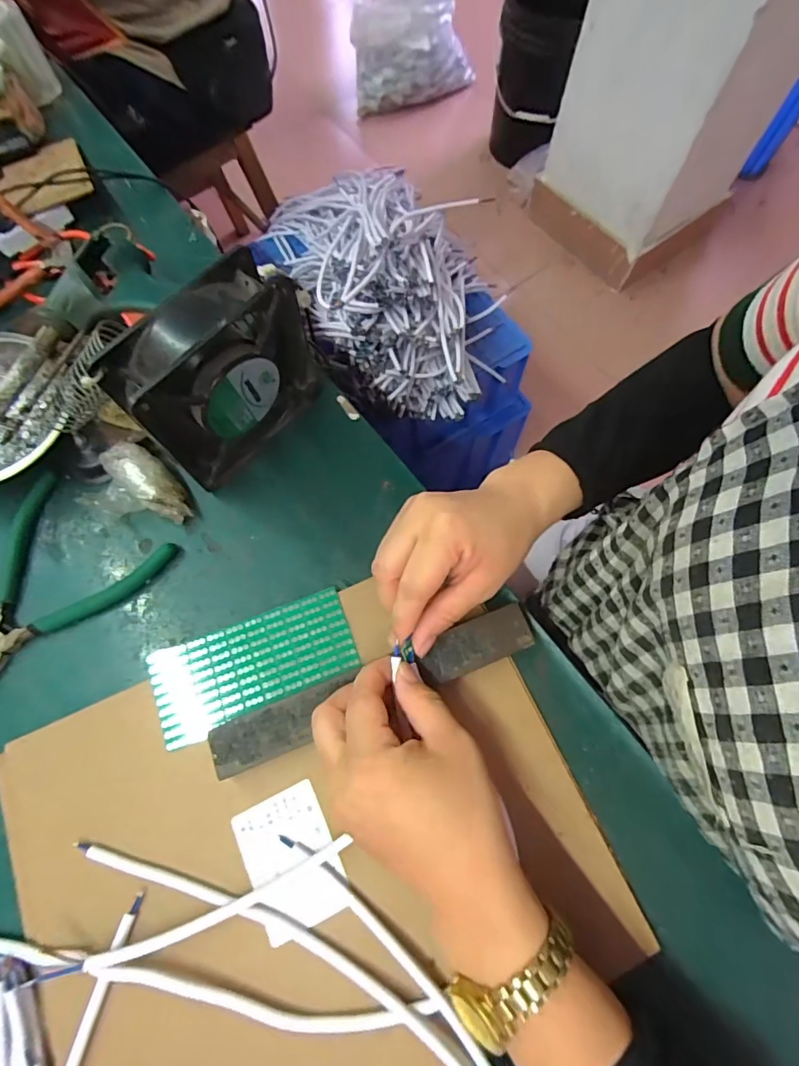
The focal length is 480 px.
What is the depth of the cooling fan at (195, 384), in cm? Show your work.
Endpoints: (142, 429), (294, 285)
Physical size: about 14.0 cm
Size in pixels = sqrt((294 - 142)^2 + (429 - 285)^2) = 209 px
Distance from the camera = focal length * physical size / size in pixels = 480 * 14.0 / 209 = 32.2 cm
